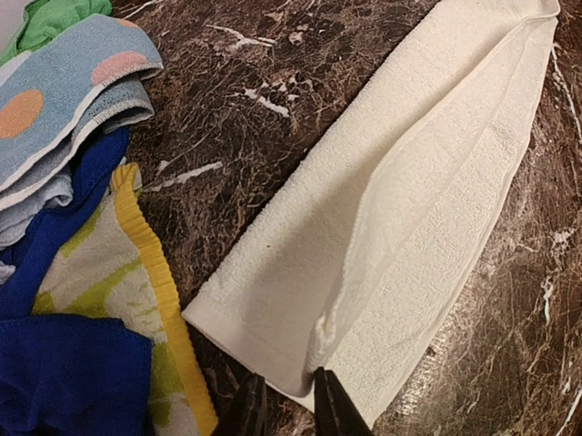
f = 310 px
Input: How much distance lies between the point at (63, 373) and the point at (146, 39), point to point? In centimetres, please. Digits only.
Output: 24.2
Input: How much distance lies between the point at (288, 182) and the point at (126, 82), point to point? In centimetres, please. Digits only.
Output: 13.5
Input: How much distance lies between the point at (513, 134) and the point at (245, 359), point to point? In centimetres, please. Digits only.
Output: 23.8
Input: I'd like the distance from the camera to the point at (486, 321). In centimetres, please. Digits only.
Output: 15.4
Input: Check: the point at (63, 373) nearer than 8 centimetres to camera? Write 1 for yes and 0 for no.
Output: 0
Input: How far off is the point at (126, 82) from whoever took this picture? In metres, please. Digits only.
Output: 0.185
